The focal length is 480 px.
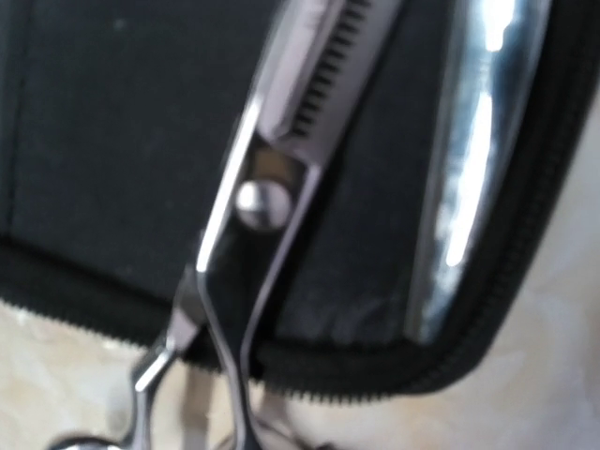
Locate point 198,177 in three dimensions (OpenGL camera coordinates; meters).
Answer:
(-0.015, 0.007, -0.073)

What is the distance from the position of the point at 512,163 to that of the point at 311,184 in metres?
0.030

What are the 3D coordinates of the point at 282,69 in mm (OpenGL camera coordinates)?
(-2, 20, -60)

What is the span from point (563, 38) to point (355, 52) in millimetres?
32

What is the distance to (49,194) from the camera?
78 mm

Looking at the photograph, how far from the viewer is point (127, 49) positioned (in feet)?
0.224

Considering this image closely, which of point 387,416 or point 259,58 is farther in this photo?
point 387,416

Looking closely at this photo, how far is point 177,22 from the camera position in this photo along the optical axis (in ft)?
0.218

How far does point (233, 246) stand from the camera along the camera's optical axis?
6.9 cm

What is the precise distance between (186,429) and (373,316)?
5.0cm

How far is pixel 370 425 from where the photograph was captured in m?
0.090

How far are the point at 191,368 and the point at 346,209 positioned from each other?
0.046 m

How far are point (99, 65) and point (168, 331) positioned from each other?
4.4cm

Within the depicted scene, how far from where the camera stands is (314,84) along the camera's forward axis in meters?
0.061

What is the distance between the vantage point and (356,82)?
62mm

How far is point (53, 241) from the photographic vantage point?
8.0 cm

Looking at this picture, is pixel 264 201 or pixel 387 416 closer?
pixel 264 201

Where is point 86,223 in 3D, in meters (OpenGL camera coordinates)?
(-0.036, 0.000, -0.078)

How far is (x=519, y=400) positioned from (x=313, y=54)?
7.4cm

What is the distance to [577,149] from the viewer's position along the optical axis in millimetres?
69

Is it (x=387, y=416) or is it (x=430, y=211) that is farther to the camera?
(x=387, y=416)
